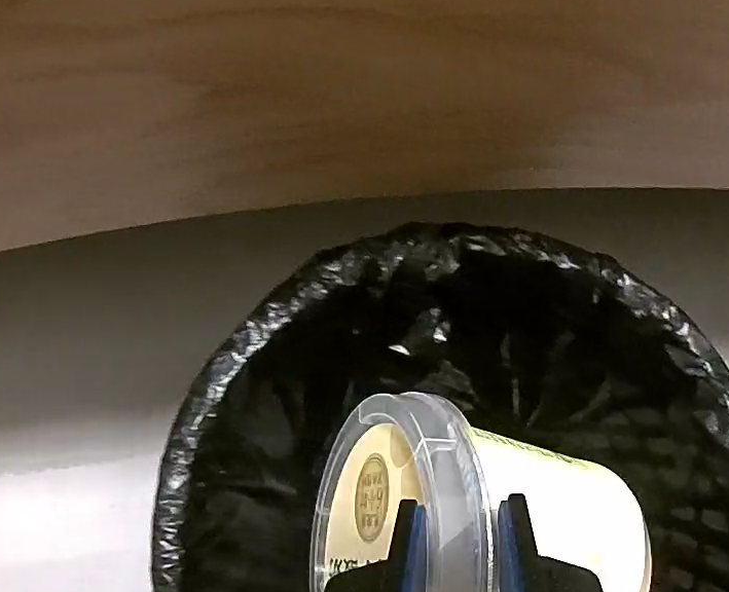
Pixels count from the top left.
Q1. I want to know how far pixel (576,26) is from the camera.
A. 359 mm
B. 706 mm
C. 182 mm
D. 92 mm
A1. C

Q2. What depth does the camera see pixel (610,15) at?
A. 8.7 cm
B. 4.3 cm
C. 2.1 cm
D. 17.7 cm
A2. D

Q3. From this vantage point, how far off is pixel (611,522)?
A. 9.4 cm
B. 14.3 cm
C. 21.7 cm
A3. B

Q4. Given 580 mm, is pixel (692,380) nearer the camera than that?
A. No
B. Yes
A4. B

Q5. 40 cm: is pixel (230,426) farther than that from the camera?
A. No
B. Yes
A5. A

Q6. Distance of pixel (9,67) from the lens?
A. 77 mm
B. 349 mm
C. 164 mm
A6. C

